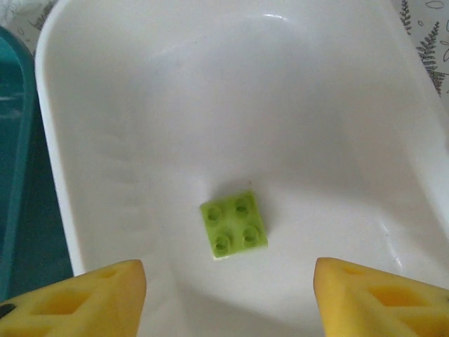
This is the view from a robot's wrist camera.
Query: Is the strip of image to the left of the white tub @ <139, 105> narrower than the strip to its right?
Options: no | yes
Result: yes
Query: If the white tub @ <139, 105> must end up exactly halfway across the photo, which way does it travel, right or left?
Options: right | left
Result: right
